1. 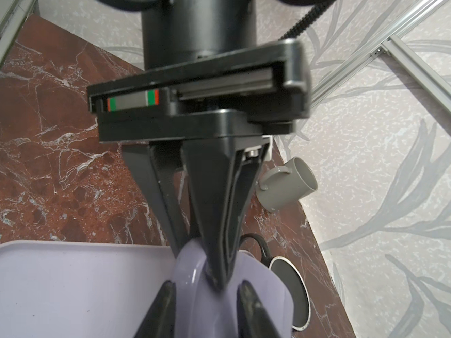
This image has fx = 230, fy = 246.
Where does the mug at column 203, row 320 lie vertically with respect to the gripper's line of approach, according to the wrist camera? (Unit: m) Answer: Around 0.019 metres down, I think.
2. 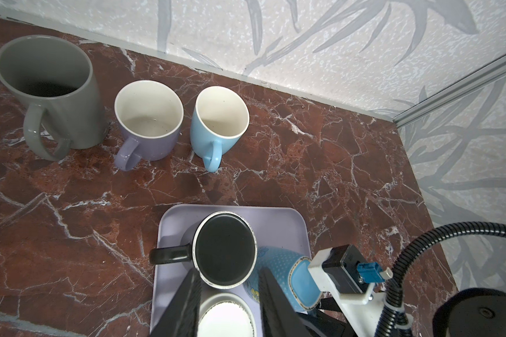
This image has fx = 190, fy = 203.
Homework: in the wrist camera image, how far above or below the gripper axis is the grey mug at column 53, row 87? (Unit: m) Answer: A correction of 0.064 metres up.
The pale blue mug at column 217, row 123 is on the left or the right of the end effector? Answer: That's left.
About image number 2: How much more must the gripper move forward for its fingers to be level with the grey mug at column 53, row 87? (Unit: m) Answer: About 0.214 metres, forward only.
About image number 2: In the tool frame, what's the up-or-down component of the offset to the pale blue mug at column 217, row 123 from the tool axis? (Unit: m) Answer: Go 0.003 metres up.
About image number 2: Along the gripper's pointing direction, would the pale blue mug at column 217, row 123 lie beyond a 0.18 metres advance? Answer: yes
